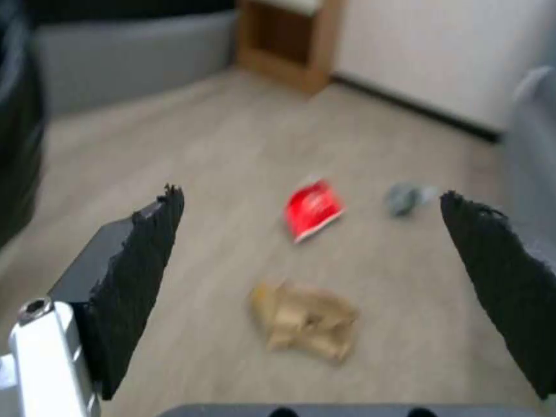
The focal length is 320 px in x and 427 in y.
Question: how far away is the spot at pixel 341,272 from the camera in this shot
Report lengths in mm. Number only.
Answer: 701

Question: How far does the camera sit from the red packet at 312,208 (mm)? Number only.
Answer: 762

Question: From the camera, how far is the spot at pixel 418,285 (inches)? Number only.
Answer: 27.9

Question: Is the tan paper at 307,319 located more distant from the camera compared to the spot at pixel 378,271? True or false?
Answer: False.

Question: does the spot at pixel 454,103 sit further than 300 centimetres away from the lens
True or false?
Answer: False.

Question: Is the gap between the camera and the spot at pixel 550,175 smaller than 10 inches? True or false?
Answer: False.

